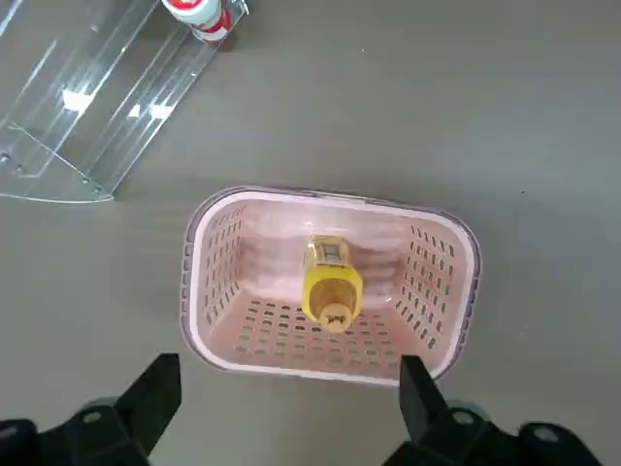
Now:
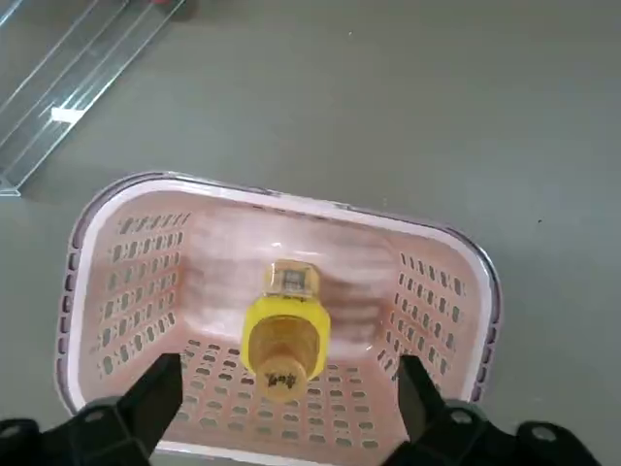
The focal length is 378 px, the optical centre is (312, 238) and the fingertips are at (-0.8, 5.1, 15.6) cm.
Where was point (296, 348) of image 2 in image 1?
[344, 298]
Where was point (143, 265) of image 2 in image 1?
[221, 248]
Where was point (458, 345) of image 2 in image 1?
[452, 292]
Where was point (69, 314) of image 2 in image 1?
[187, 285]
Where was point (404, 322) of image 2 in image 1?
[414, 278]
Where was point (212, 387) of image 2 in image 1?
[276, 332]
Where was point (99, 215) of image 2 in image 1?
[203, 219]
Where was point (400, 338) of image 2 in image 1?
[412, 290]
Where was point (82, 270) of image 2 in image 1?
[195, 257]
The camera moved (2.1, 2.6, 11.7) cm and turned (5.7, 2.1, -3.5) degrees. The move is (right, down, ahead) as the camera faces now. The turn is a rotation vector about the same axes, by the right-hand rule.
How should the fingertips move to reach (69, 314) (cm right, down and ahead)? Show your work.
Match in image 1: (187, 285)
Lens distortion: small
With the camera's turn undone = (187, 285) rotated by (-5.7, -2.1, 3.5) degrees = (165, 316)
Shift in x = 165 - 69 = 96 px
Pixels from centre = 165 - 312 = -147 px
Depth = (focal length · move right - pixels from centre · move ahead) / shift = (378 · 2.1 - (-147) · 11.7) / 96 = (793.8 - (-1719.9)) / 96 = 2513.7 / 96 = 26.2 cm
Right of the camera ≈ -17.1 cm
Down from the camera ≈ 5.3 cm
From the fingertips = (right, down, depth) - fingertips = (-17.1, 5.3, 26.2) - (-0.8, 5.1, 15.6) = (-16.3, 0.2, 10.6) cm
Between the fingers? no
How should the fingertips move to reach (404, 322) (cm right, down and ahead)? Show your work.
Match in image 1: (414, 278)
Lens distortion: small
With the camera's turn undone = (414, 278) rotated by (-5.7, -2.1, 3.5) degrees = (397, 322)
Shift in x = 397 - 404 = -7 px, too small to triangulate
Depth ≈ 38.4 cm
Right of the camera = (x - centre x) · depth / focal length = (404 - 312) · 38.4 / 378 = 9.3 cm
Down from the camera = (y - centre y) · depth / focal length = (322 - 238) · 38.4 / 378 = 8.5 cm
From the fingertips = (right, down, depth) - fingertips = (9.3, 8.5, 38.4) - (-0.8, 5.1, 15.6) = (10.1, 3.4, 22.8) cm
Between the fingers? no
